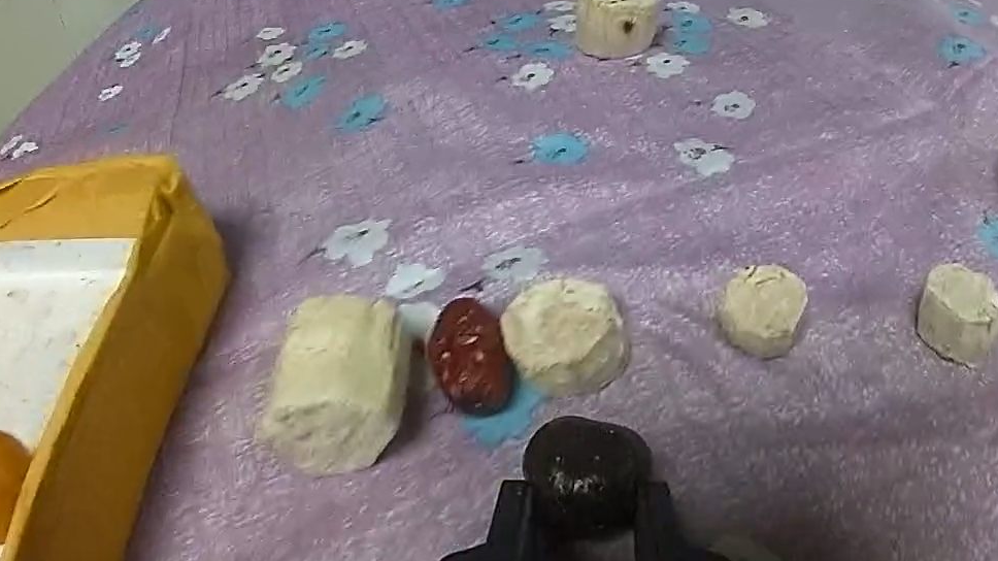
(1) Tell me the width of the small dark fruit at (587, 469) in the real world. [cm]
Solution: 2.4
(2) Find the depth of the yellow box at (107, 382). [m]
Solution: 0.117
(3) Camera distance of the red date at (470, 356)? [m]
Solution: 0.139
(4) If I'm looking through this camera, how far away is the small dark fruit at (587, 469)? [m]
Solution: 0.120
